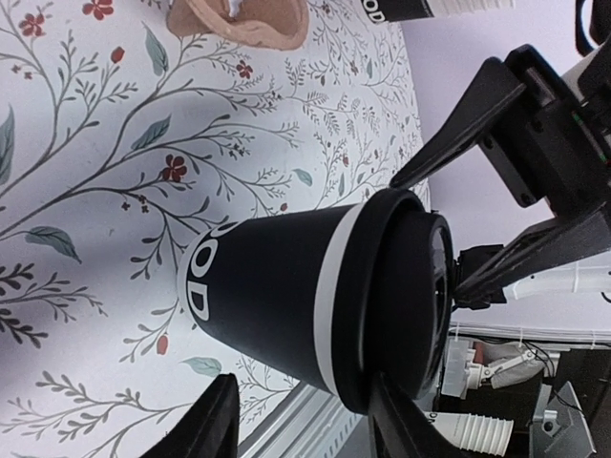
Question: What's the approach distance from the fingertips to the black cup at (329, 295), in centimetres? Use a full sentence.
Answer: The gripper's remaining advance to be level with the black cup at (329, 295) is 1.2cm.

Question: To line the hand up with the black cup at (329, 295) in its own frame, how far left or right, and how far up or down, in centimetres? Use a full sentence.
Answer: The sideways and vertical offset from the gripper's axis to the black cup at (329, 295) is 0.7cm to the right and 2.9cm up.

